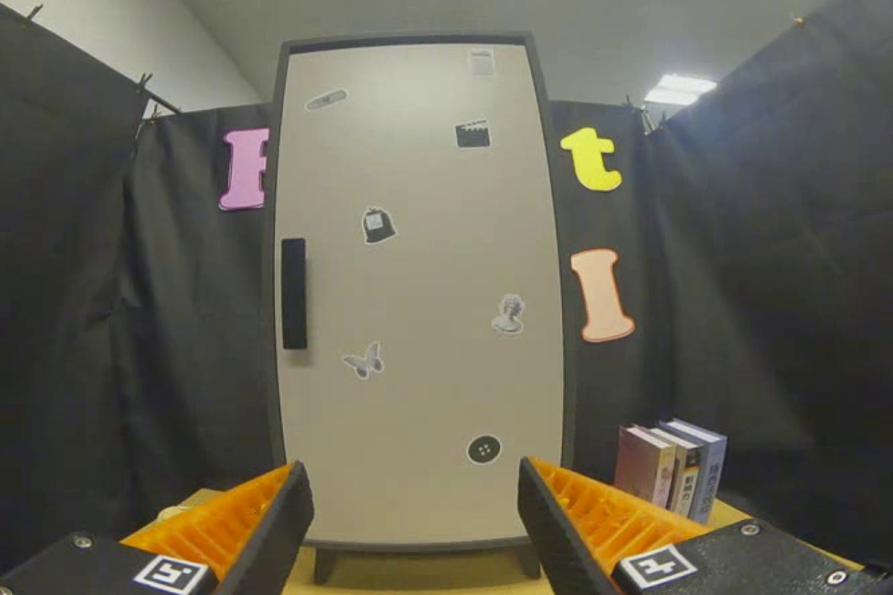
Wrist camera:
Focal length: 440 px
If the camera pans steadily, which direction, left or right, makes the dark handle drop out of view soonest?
right

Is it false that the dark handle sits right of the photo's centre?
yes

